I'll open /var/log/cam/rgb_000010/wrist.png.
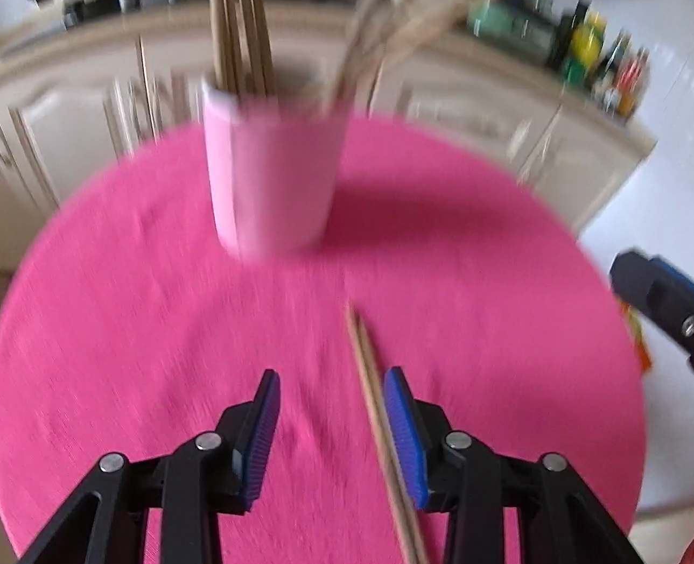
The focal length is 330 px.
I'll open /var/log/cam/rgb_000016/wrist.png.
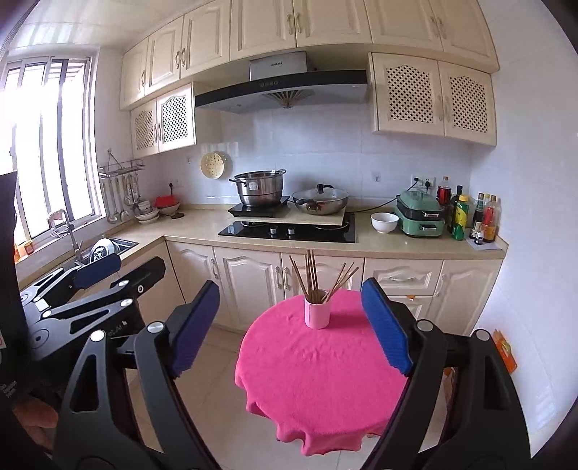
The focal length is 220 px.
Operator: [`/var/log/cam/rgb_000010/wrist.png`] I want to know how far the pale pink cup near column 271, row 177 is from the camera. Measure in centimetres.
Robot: 16.0 cm
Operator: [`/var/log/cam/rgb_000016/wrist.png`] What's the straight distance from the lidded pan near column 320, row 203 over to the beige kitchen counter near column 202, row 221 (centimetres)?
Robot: 86.7 cm
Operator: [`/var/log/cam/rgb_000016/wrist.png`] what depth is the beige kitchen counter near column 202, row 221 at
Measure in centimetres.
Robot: 148.9 cm
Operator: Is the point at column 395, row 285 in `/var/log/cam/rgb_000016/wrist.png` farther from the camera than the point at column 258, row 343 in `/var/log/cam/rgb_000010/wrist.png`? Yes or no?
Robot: yes
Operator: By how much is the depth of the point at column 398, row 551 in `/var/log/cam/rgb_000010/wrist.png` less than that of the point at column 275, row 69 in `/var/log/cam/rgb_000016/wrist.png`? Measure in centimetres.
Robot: 82.3 cm
